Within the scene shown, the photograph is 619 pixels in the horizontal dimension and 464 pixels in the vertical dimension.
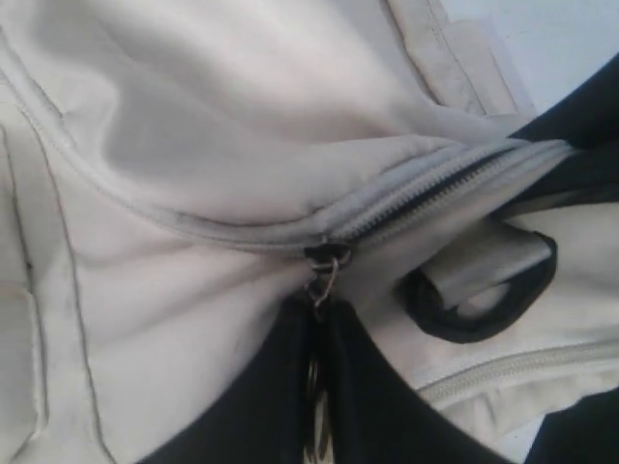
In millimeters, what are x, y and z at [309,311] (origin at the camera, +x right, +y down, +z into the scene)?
(0, 23, 109)

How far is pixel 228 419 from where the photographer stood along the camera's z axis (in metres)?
0.070

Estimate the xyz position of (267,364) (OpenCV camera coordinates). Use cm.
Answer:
(-0.7, 2.8, 8.6)

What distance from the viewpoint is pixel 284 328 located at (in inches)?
3.92

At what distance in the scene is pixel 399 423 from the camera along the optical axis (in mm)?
68

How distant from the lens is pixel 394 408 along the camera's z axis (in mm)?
73

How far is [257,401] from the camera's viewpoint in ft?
0.244

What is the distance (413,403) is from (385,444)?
0.043 ft

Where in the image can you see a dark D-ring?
(484, 309)

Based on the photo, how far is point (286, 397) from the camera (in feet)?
0.248

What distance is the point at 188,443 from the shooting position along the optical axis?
2.50 inches

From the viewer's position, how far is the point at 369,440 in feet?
0.209

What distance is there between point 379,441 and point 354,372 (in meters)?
0.020

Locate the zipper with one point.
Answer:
(455,185)
